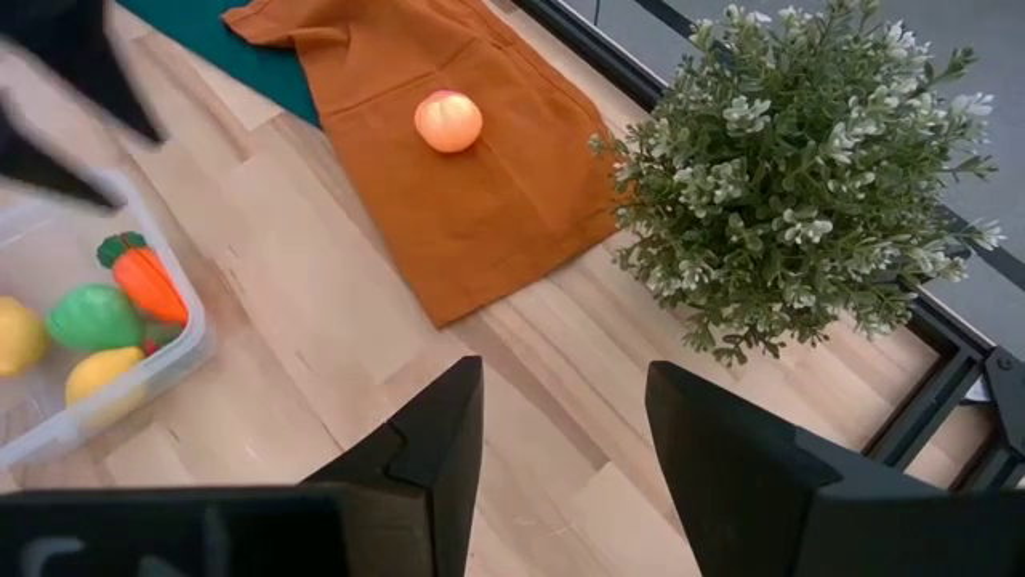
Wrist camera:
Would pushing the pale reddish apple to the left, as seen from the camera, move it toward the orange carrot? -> Yes.
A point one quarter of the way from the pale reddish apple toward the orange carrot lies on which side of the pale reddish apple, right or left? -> Left.
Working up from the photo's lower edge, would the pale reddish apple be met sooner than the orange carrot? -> No.
